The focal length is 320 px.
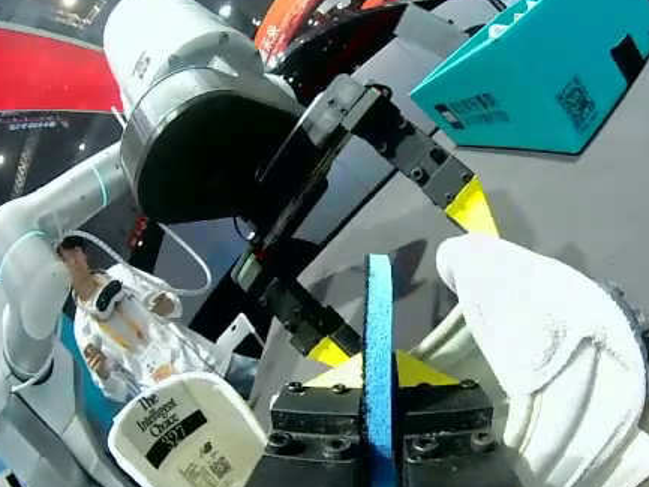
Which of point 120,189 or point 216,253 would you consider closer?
point 120,189

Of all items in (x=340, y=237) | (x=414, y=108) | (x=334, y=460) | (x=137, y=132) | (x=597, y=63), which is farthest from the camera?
(x=414, y=108)

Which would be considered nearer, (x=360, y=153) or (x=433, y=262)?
(x=433, y=262)

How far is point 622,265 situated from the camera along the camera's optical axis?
0.127 metres

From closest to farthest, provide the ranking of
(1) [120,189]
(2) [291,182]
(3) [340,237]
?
(2) [291,182]
(1) [120,189]
(3) [340,237]

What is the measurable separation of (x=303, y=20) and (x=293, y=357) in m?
6.227

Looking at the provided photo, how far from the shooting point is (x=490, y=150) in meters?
0.414

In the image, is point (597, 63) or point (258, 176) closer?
point (258, 176)

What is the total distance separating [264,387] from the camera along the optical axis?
536mm

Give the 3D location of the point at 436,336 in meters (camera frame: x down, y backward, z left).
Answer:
(0.037, -0.116, -0.043)

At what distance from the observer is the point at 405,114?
2351 mm

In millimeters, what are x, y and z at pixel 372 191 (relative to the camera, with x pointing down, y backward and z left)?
(-433, -2569, -389)

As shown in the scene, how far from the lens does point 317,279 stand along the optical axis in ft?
2.510

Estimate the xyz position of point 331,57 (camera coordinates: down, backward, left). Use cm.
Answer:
(-148.1, -224.3, -0.5)

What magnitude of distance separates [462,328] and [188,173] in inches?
4.93

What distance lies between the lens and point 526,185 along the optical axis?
0.277 metres

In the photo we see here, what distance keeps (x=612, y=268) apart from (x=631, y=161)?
0.358 ft

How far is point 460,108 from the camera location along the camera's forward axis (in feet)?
1.279

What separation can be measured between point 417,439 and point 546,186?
28.1cm

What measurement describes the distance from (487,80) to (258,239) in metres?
0.278

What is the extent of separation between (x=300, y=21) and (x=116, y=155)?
234.60 inches

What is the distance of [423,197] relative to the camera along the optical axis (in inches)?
21.05

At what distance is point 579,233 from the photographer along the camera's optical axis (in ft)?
0.580
